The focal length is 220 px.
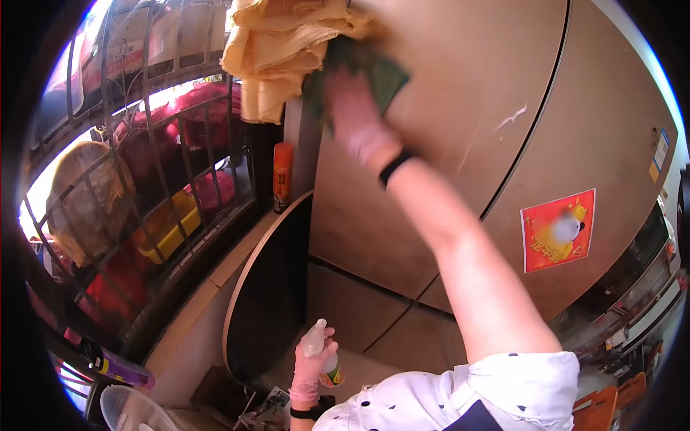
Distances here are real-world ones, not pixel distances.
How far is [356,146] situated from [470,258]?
0.24 meters

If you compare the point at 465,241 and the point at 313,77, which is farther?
the point at 313,77

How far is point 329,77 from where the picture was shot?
0.35m

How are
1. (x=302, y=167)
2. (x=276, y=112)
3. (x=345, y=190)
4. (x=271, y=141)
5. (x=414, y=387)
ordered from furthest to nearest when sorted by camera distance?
(x=302, y=167) → (x=271, y=141) → (x=345, y=190) → (x=276, y=112) → (x=414, y=387)

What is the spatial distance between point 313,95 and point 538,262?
2.145 feet

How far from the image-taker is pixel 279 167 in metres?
0.68

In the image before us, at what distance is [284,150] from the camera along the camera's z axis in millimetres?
656

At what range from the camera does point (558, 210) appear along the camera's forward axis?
330mm

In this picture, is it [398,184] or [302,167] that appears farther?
[302,167]

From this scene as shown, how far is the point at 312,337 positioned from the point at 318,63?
484 mm

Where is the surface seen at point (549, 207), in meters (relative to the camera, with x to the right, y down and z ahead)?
(0.406, -0.024, 0.338)

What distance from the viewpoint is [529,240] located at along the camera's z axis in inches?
15.83

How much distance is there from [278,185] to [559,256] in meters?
0.88

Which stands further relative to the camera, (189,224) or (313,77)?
(189,224)

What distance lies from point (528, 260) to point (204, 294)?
0.89 metres

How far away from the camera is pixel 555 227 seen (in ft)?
1.15

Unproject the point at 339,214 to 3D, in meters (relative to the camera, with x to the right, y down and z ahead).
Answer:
(-0.050, -0.010, 0.593)

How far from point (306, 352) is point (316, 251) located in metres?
0.35

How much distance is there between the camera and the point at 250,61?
23.6 cm

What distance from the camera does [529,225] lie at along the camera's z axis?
0.38 metres

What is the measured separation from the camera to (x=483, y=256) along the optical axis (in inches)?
8.78

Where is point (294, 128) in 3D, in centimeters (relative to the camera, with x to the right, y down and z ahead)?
(-21.6, -30.9, 68.9)

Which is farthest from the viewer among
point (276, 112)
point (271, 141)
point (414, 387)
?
point (271, 141)
